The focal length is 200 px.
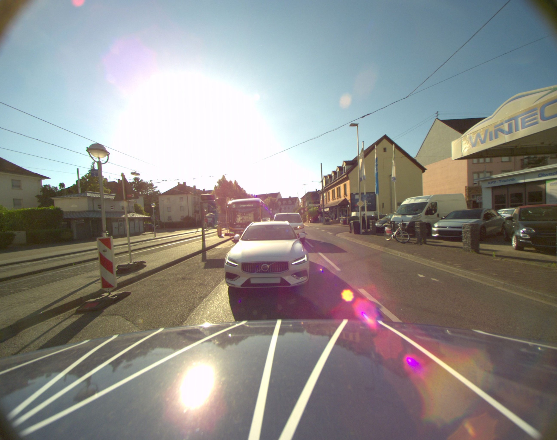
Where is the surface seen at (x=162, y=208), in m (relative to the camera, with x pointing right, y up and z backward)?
(-36.28, 4.18, -60.61)

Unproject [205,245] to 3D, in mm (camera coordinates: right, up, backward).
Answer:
(-4679, -1468, -12306)

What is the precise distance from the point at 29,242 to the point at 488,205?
43367 mm

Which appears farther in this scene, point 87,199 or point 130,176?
point 87,199

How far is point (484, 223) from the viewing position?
350 inches

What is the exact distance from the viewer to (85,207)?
83.2 feet

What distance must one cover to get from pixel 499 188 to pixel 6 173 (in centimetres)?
6035

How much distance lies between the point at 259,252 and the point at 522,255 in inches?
347

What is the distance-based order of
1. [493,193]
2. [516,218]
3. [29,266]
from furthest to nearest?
[493,193], [29,266], [516,218]

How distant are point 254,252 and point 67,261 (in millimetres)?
11869

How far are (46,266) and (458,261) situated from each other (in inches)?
657

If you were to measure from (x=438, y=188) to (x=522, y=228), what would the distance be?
35.6 m

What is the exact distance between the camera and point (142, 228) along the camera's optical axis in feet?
106

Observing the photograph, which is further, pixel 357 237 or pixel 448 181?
pixel 448 181

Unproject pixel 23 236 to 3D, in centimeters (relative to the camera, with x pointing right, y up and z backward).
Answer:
(-2518, -139, -1920)

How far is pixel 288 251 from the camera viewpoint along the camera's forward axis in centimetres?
443

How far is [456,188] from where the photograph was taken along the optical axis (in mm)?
31298

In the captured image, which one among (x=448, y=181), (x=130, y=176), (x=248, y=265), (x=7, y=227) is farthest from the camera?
(x=448, y=181)

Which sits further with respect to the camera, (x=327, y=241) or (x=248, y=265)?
(x=327, y=241)

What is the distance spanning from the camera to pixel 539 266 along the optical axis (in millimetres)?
5261

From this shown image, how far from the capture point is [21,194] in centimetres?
3062

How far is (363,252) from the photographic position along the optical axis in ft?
29.3

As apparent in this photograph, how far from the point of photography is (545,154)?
8.19 m
